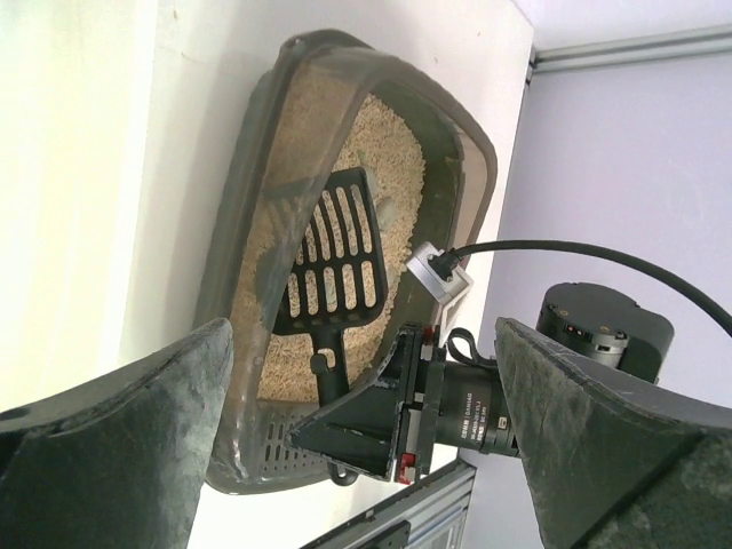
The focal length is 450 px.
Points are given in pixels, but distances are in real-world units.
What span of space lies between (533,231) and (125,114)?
69.0 cm

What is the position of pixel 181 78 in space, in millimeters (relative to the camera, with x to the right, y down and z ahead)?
(-127, -133, 299)

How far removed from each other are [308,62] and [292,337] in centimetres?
21.9

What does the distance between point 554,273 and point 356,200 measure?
0.54m

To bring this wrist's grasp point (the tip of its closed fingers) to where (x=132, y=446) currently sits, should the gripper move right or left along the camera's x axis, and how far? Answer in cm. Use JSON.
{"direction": "left", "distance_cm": 4.5}

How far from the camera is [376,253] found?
31.0cm

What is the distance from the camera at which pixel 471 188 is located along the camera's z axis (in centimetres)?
45.2

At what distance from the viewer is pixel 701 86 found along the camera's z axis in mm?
616

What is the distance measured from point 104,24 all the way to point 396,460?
28.6cm

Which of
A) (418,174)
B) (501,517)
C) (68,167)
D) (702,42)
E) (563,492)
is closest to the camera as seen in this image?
(563,492)

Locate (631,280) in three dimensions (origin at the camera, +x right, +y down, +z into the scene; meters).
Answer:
(0.396, 0.008, 0.667)

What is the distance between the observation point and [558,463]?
101 millimetres

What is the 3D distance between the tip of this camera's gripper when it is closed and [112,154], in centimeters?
14.7

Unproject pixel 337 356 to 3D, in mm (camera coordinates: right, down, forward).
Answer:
(-23, 58, 322)

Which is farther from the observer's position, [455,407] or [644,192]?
[644,192]

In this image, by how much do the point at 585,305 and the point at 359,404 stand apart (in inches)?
6.06

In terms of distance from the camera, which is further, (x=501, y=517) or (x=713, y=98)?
(x=501, y=517)

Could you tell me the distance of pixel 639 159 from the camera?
0.66 meters

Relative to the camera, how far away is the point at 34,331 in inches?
9.62

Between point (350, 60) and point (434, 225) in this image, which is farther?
point (434, 225)

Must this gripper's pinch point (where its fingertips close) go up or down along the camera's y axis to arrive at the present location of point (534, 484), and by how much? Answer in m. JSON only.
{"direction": "down", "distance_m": 0.036}

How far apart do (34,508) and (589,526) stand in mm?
96

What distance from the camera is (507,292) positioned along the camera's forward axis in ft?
2.60

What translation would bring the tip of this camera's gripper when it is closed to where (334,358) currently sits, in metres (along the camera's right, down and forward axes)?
(-0.023, 0.042, 0.173)

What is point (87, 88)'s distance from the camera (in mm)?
218

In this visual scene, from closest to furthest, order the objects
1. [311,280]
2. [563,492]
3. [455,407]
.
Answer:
[563,492] → [455,407] → [311,280]

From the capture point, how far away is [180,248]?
0.32 meters
